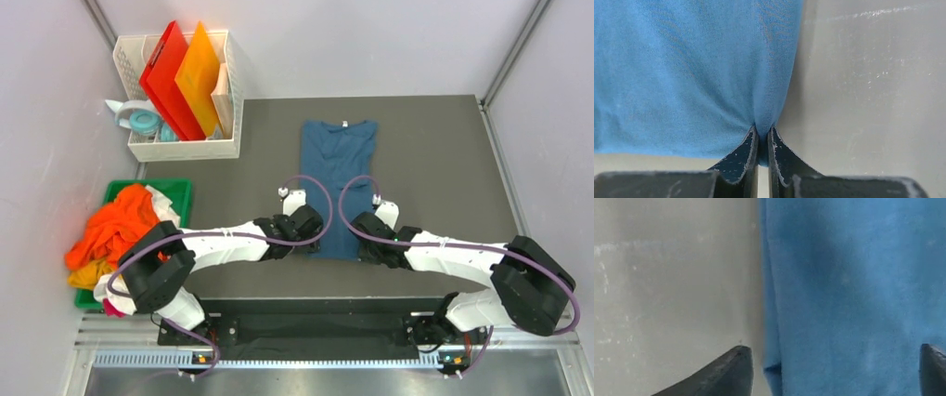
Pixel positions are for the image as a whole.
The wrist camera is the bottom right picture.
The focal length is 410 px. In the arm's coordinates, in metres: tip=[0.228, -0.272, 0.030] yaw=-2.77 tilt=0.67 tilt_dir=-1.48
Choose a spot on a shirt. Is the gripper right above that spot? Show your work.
Shirt: pixel (931, 208)
Where the gripper would land: (833, 354)
Offset right in the image ≈ 0.036 m
Offset up in the image ≈ 0.051 m
Image right, in the arm's axes = (cos(yaw), sin(yaw)) = (cos(-2.77), sin(-2.77)) = (-0.932, -0.363)
Image up, in the arm's axes = (-sin(yaw), cos(yaw)) = (0.363, -0.932)
Move = offset right · image right + offset up · image up = 0.036 · (-0.932, -0.363) + 0.051 · (0.363, -0.932) = (-0.015, -0.061) m
Target = tip + move = (0.228, -0.272) + (-0.015, -0.061) = (0.213, -0.333) m
Length of the move = √((-0.015)² + (-0.061)²) = 0.063 m
Lined up (within 0.02 m)? 0.063 ≥ 0.02, so no
